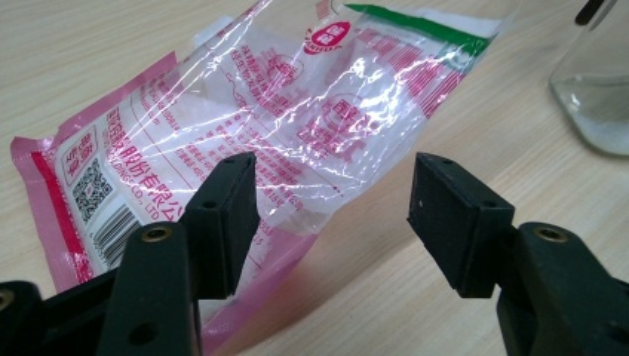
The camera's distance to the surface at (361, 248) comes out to 155 mm.
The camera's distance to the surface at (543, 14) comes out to 261 mm.
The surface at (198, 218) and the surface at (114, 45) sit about 247 mm from each other.
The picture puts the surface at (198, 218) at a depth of 73 mm.
